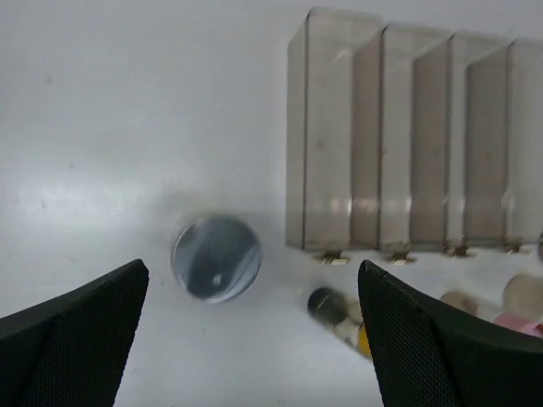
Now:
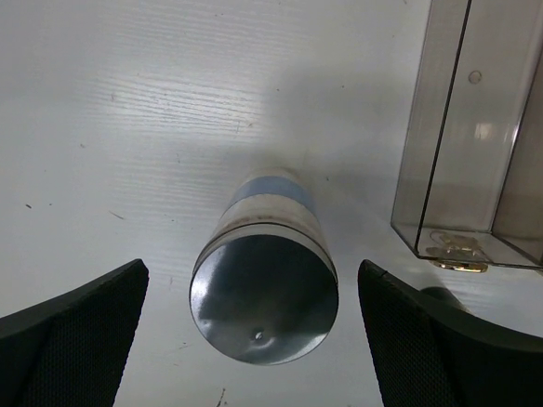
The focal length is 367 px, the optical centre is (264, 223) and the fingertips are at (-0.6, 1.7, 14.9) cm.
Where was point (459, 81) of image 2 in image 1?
[312, 148]
